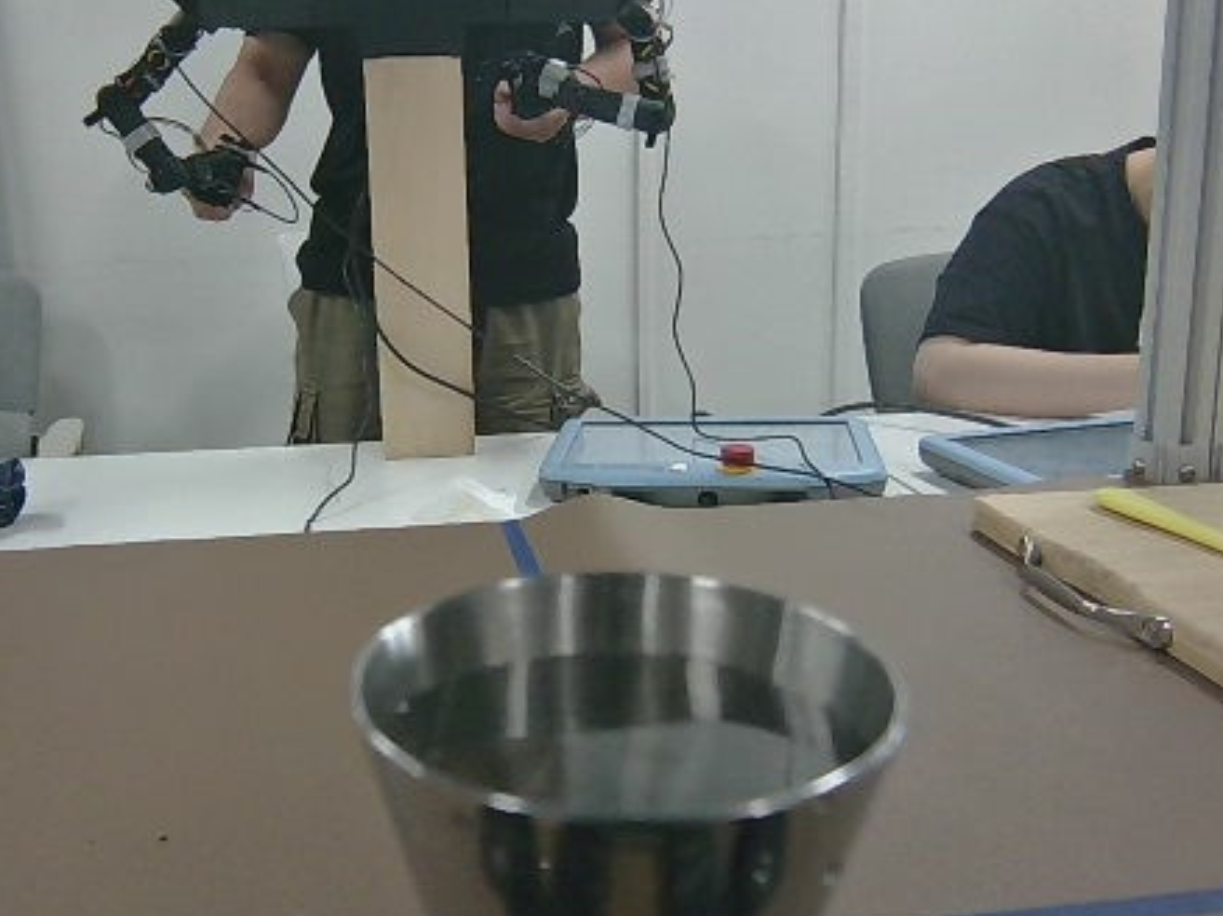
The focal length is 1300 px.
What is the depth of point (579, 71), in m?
1.47
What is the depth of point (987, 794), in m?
0.41
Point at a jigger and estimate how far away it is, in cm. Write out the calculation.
Pixel: (565, 850)
Endpoints: (397, 829), (855, 829)
Apparent span = 855 - 397 = 458 px
True span ≈ 6.9 cm
Depth = focal length · true span / apparent span = 1300 · 6.9 / 458 = 19.6 cm
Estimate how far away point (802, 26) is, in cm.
259.6
